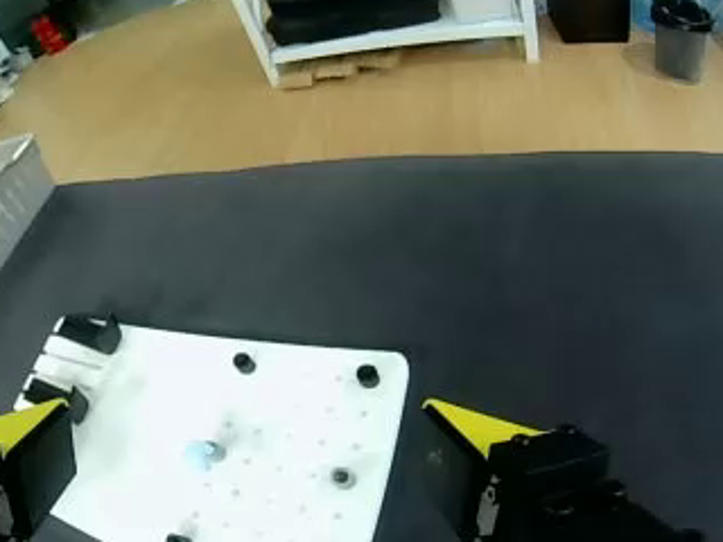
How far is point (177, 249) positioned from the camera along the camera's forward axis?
1.275 feet

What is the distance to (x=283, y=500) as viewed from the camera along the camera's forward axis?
9.47 inches

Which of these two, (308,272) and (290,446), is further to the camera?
(308,272)

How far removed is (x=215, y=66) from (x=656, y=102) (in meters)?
2.126

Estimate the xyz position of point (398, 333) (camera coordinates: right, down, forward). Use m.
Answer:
(0.024, 0.038, 0.296)

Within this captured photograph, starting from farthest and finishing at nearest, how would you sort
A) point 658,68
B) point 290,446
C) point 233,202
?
1. point 658,68
2. point 233,202
3. point 290,446

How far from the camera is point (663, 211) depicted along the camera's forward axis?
11.83 inches

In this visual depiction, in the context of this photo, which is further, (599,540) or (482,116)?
(482,116)

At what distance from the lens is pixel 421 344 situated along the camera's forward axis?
288 millimetres

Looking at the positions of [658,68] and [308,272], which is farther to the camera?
[658,68]

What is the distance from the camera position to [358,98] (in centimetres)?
180.3

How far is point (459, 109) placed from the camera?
162.3 centimetres

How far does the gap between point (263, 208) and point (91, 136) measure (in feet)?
7.706

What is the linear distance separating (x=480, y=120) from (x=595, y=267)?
139.7cm

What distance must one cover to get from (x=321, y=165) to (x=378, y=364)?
0.669 feet

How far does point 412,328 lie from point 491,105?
1504mm

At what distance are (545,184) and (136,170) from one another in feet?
6.297

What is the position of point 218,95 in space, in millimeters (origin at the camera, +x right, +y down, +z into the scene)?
(-660, -835, 2090)

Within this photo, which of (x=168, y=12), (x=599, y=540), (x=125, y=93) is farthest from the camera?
(x=168, y=12)

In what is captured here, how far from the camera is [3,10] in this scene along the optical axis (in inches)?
125.50

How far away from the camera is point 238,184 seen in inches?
16.82

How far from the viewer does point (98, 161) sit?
202.0 cm

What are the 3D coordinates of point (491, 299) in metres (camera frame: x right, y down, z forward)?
(0.083, 0.018, 0.296)
